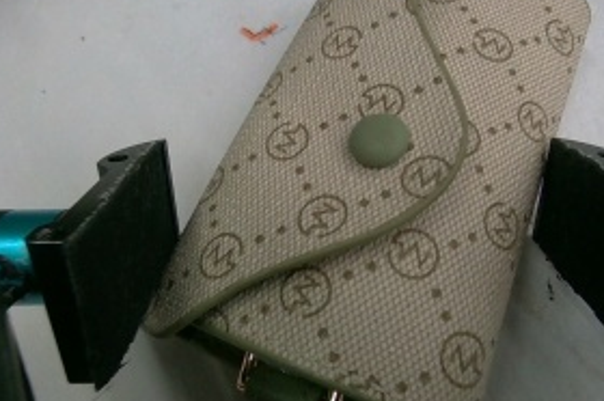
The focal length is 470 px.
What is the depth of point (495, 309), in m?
0.079
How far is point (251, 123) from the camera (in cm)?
9.4
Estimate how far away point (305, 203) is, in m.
0.081
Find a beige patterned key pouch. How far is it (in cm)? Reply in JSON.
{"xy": [344, 268], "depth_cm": 7.6}
